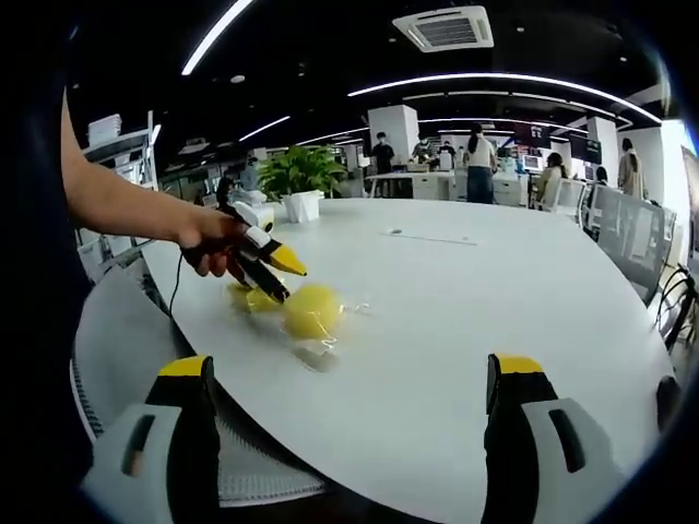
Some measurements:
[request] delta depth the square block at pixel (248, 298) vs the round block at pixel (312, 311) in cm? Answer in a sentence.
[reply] The square block at pixel (248, 298) sits 8.0 centimeters further back.
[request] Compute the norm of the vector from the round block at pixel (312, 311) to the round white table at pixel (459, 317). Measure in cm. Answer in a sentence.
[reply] That's roughly 20.2 centimeters.
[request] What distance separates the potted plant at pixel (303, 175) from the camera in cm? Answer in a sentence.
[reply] Its depth is about 85.3 centimeters.
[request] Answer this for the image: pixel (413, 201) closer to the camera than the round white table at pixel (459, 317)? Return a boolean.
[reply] False
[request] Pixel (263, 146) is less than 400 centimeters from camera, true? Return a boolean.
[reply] False
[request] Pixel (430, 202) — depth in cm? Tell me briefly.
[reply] Somewhere near 108.2 centimeters.
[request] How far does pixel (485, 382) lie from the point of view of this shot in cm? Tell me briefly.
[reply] Close to 18.5 centimeters.
